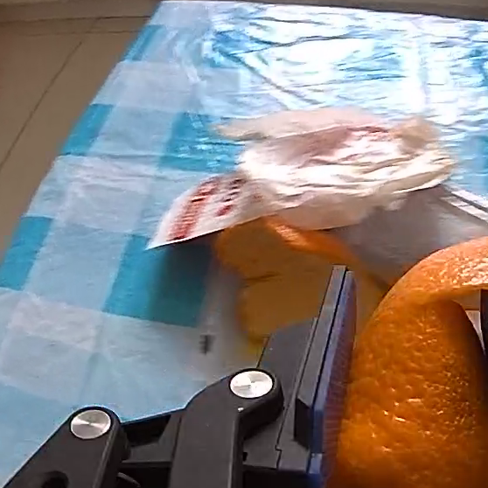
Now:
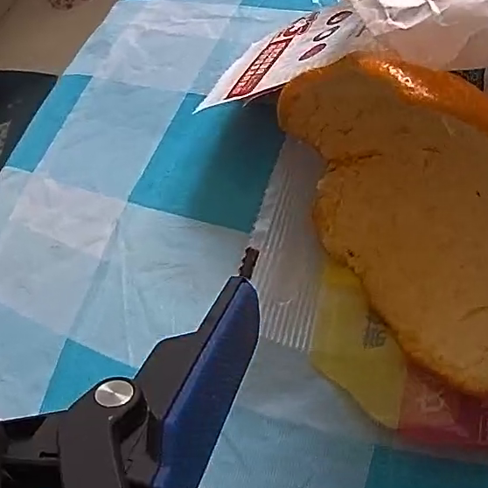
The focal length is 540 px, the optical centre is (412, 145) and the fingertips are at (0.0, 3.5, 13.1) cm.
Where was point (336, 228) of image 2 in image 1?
[254, 321]
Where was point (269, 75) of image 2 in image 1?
[197, 226]
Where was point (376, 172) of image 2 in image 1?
[276, 285]
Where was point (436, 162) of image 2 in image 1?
[314, 277]
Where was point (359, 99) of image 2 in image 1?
[263, 243]
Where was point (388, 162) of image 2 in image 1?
[283, 278]
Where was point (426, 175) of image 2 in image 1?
[307, 286]
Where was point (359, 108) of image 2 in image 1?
[263, 248]
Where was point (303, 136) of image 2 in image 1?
[230, 265]
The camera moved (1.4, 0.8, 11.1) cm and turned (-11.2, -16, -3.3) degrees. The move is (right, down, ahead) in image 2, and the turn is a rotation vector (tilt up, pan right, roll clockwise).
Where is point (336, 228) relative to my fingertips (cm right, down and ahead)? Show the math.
Same point in image 1: (254, 321)
Lens distortion: too large to triangulate
Estimated depth ≈ 16.4 cm
Right of the camera = (x - centre x) × depth / focal length = (336 - 412) × 16.4 / 540 = -2.3 cm
Down from the camera = (y - centre y) × depth / focal length = (228 - 145) × 16.4 / 540 = 2.5 cm
Offset = (right, down, depth) - fingertips = (-2.3, 2.5, 16.4) - (0.0, 3.5, 13.1) = (-2.3, -1.0, 3.3) cm
Between the fingers? no
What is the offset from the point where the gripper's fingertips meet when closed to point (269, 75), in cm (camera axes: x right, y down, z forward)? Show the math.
Same point in image 1: (197, 226)
Lens distortion: too large to triangulate
Estimated depth ≈ 17.7 cm
Right of the camera ≈ -4.8 cm
Down from the camera ≈ -2.4 cm
Offset = (right, down, depth) - fingertips = (-4.8, -2.4, 17.7) - (0.0, 3.5, 13.1) = (-4.8, -5.9, 4.6) cm
Between the fingers? no
